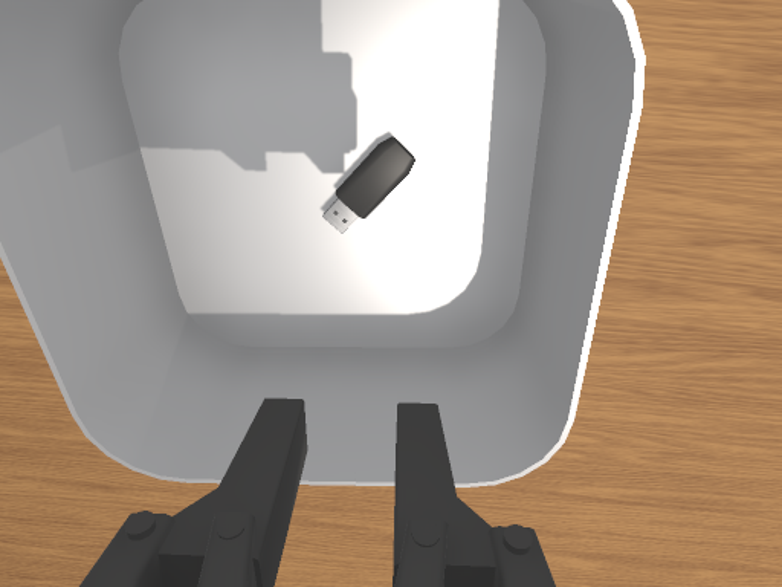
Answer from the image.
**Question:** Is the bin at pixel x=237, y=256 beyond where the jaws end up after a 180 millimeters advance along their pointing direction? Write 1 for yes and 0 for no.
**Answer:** 0

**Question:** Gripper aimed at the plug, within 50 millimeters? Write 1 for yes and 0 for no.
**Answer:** 1

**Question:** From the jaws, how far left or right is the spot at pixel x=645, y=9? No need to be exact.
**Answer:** 102 millimeters to the right

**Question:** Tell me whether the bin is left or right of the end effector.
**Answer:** left

